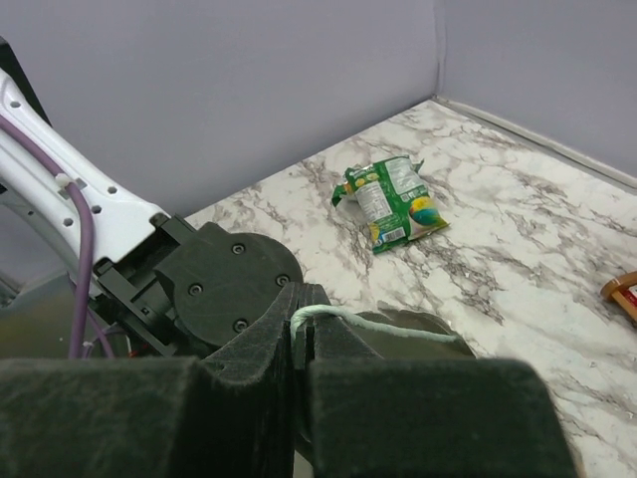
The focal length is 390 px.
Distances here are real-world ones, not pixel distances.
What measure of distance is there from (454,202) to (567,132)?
10.23 inches

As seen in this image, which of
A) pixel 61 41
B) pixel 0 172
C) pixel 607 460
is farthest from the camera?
pixel 61 41

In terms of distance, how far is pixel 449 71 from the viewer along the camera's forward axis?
912 millimetres

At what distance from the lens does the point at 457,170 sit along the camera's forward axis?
29.07 inches

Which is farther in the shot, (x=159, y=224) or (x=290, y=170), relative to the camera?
(x=290, y=170)

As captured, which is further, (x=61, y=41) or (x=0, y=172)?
(x=61, y=41)

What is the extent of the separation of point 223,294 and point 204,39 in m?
0.66

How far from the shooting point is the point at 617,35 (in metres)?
0.57

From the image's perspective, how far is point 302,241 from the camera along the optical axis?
694mm

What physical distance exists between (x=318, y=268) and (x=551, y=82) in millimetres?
534

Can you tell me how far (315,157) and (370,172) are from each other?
0.866 feet

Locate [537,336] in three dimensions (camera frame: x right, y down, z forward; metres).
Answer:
(0.271, 0.118, 0.483)

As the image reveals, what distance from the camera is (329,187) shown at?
0.79 metres

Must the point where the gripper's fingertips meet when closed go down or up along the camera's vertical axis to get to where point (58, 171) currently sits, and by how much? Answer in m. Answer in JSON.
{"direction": "up", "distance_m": 0.064}

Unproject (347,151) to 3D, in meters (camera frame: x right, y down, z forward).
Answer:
(0.061, -0.195, 0.863)

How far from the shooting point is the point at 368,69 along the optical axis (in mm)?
865

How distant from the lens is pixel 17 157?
10.05 inches

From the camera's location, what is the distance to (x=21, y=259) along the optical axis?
754 mm

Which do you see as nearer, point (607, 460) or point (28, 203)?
point (28, 203)

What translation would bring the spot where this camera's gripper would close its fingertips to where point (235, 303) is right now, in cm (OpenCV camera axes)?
(-3.0, 0.8, 1.9)

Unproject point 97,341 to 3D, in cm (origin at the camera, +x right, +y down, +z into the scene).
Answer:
(-35.6, 16.0, 61.8)

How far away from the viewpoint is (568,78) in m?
0.66

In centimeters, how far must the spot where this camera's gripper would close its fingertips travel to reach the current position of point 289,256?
3.5

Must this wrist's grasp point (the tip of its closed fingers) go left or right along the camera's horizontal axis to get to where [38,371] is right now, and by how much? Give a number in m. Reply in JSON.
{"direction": "left", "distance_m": 0.017}

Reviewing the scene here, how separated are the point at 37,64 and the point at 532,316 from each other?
808 millimetres

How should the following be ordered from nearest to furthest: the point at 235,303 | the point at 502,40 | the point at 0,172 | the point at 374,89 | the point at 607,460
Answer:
the point at 235,303 → the point at 0,172 → the point at 607,460 → the point at 502,40 → the point at 374,89

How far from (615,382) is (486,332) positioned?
140 mm
